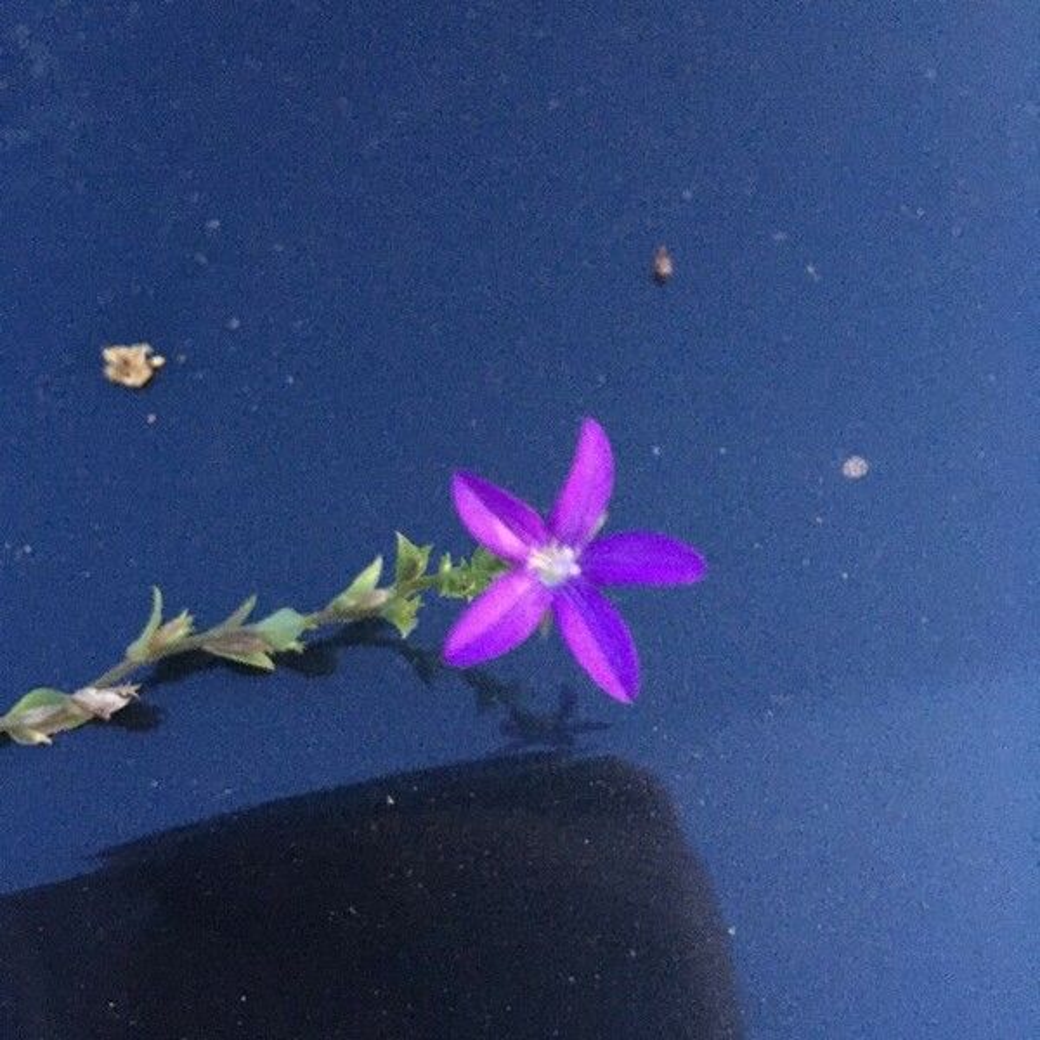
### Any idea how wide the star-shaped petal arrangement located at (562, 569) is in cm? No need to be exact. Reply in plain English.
Best guess: 2 cm.

